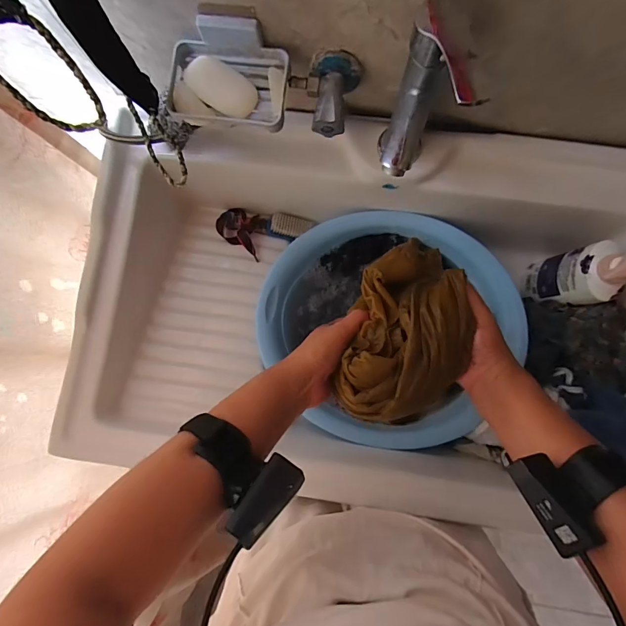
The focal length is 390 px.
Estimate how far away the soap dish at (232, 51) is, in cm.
41.7
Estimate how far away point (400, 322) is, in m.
0.367
